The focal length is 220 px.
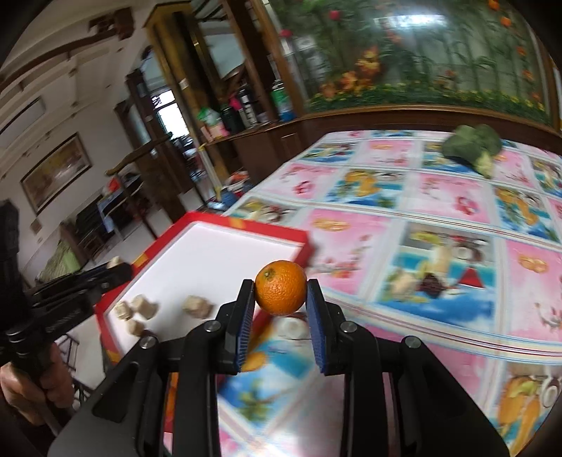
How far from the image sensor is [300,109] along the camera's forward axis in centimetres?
132.8

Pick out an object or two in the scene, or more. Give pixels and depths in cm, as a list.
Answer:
- patterned tablecloth (439,197): 25.1 cm
- orange (280,293): 10.9 cm

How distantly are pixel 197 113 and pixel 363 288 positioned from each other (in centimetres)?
217.4

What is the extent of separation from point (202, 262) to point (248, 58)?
1603 millimetres

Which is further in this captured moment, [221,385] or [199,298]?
[199,298]

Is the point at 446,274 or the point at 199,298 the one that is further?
the point at 199,298

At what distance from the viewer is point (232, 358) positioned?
0.066 meters

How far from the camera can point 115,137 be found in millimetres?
3505

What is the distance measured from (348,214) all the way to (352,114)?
1115 millimetres

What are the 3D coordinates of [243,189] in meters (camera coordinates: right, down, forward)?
(-0.289, -0.356, 1.774)

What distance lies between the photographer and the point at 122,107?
3.256m

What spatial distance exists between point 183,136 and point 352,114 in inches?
142.73

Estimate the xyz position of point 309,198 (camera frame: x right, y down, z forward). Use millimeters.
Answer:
(54, -57, 366)

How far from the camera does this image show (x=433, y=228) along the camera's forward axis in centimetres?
21.5

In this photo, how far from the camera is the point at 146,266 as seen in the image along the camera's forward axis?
328 millimetres

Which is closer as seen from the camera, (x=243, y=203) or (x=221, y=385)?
(x=221, y=385)

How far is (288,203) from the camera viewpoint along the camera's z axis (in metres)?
0.376

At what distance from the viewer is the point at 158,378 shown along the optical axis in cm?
5.3
